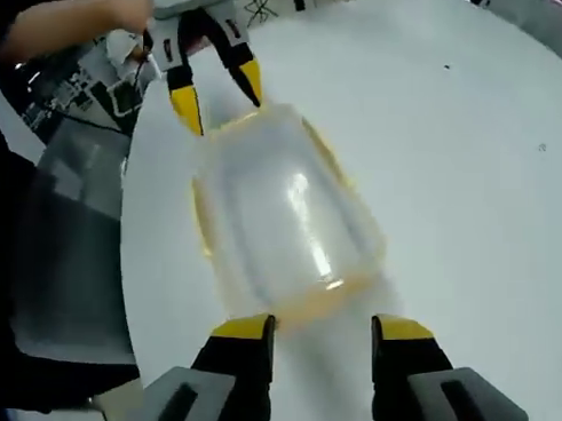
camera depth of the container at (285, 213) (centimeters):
25
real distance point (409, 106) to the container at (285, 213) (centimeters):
21
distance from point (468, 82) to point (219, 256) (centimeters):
44
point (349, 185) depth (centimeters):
24
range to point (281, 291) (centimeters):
21
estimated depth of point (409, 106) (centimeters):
27
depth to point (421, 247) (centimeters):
19
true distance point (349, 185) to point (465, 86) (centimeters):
27
